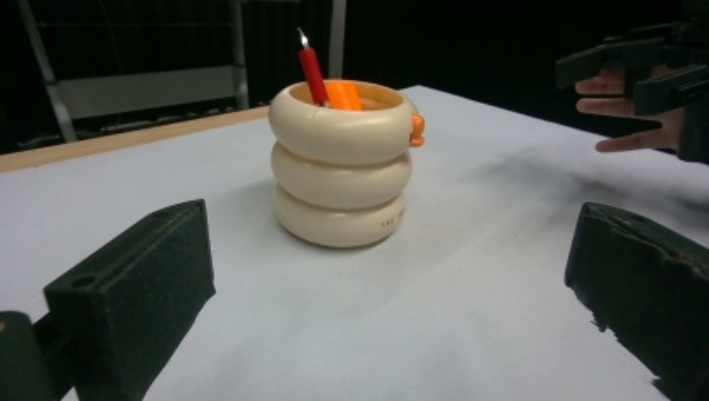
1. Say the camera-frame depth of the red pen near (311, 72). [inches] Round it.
Maybe 10 inches.
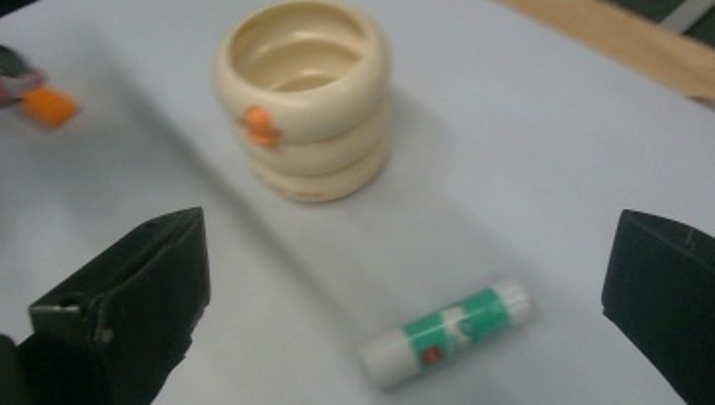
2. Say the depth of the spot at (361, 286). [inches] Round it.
Maybe 10 inches.
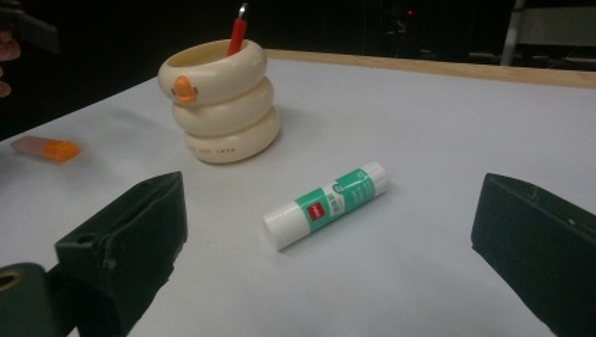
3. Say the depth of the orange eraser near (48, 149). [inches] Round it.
Maybe 15 inches.
